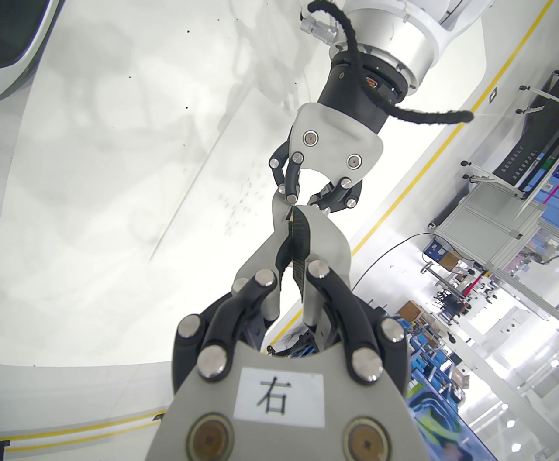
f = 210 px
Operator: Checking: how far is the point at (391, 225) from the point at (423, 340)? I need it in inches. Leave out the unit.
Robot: 153
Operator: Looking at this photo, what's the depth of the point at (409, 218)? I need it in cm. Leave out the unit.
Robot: 247
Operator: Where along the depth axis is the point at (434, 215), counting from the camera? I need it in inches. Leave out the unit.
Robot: 109
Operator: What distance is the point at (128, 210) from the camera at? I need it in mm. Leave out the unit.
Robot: 265
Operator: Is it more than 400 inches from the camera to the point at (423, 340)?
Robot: No.
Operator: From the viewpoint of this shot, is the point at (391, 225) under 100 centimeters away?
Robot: No.
